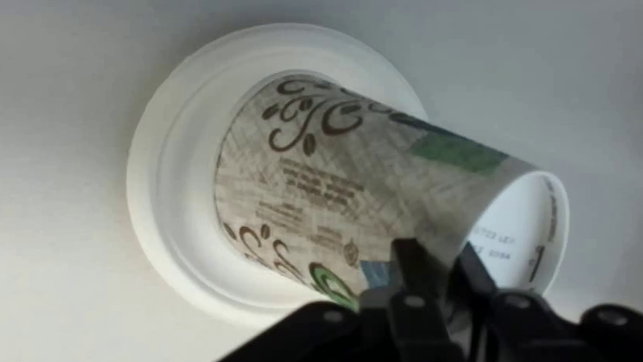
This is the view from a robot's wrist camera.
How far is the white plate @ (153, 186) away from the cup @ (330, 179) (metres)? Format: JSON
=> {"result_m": 0.122}
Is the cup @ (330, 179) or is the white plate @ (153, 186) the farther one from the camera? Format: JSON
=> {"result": "white plate"}
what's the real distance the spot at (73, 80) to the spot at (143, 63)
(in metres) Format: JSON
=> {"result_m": 0.032}
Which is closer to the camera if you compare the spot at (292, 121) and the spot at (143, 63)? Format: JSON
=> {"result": "spot at (292, 121)"}
